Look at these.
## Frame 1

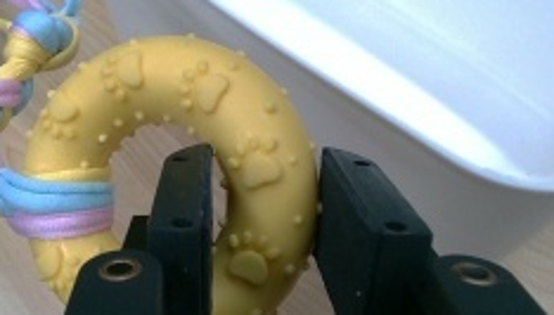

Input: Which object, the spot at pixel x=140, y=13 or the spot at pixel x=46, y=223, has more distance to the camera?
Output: The spot at pixel x=140, y=13
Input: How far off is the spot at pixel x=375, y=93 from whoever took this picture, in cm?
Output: 33.2 centimetres
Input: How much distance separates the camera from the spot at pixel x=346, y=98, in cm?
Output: 15.2 centimetres
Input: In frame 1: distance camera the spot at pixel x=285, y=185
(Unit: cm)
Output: 9.8 centimetres
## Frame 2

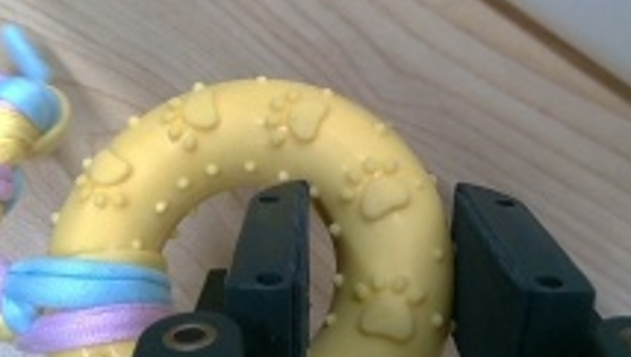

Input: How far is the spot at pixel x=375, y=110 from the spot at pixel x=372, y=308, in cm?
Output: 7.4 centimetres
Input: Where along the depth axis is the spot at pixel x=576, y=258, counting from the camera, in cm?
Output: 14.1 centimetres
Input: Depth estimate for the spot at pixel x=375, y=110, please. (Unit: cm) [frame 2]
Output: 15.8 centimetres
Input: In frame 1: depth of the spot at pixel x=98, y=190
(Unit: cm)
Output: 10.5 centimetres
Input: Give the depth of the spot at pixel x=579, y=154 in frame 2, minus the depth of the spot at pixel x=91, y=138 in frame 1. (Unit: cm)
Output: 4.6 centimetres
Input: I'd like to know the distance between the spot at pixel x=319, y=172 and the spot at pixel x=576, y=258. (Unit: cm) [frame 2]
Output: 7.2 centimetres
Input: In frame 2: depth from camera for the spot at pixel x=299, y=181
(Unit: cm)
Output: 10.4 centimetres
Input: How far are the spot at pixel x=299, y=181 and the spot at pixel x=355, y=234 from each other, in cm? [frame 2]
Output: 1.4 centimetres
